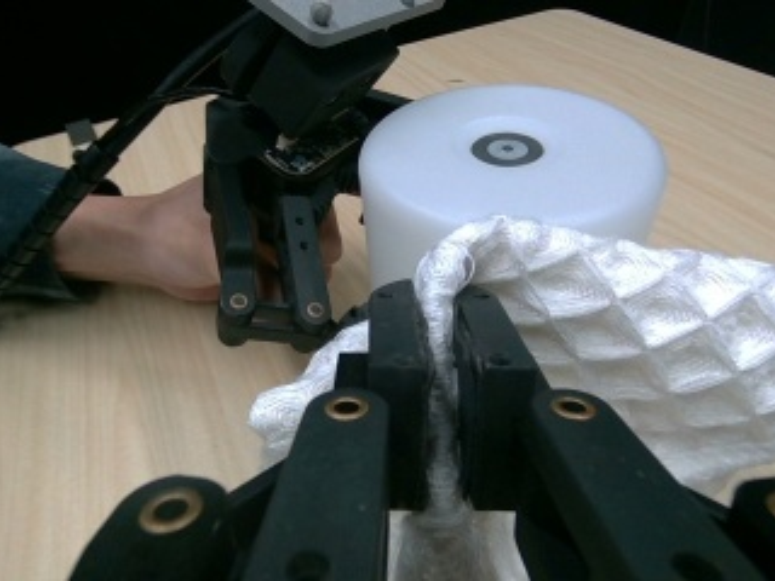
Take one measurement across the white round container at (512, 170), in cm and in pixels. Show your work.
Actual span ≈ 8.2 cm
Edge pixels: (361, 197), (659, 145)
Span in the image = sqrt((659 - 361)^2 + (197 - 145)^2) = 303 px
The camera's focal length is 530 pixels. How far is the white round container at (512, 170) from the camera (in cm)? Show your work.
Depth = focal length * actual span / span in the image = 530 * 8.2 / 303 = 14.3 cm
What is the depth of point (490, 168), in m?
0.139
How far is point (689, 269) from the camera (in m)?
0.099
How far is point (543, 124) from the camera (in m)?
0.153
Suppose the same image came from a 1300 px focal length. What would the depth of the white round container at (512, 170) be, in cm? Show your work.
Depth = focal length * actual span / span in the image = 1300 * 8.2 / 303 = 35.2 cm
